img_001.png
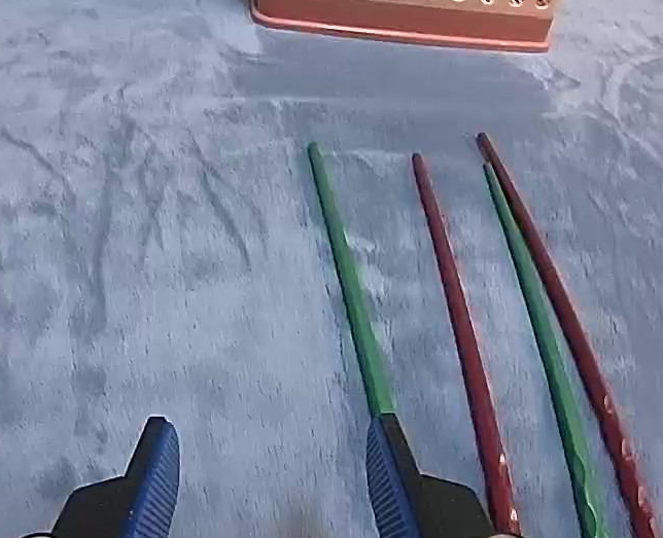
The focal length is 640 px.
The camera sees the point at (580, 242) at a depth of 265mm.
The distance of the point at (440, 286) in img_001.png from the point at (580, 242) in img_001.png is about 76mm.
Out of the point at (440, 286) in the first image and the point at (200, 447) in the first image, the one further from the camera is the point at (440, 286) in the first image.
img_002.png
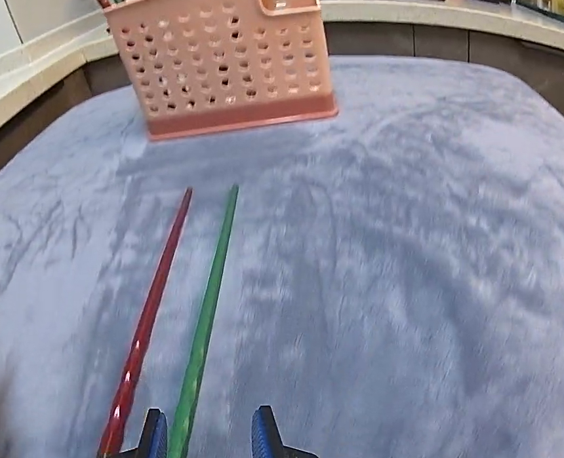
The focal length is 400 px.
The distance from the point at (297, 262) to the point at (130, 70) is 255mm.
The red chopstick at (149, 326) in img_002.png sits 194mm from the camera.
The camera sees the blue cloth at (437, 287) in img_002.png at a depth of 195mm.
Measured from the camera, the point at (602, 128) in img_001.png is 320mm away.
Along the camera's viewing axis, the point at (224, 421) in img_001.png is 191mm out.
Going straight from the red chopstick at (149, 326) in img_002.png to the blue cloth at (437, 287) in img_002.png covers 148mm.
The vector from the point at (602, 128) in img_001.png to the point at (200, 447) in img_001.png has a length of 267mm.
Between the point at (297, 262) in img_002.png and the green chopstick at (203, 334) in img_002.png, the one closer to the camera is the green chopstick at (203, 334) in img_002.png.
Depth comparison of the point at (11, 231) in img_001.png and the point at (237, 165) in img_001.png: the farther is the point at (237, 165) in img_001.png.
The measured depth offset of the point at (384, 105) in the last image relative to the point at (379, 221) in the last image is 146mm.
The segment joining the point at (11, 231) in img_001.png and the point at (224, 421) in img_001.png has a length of 113mm.
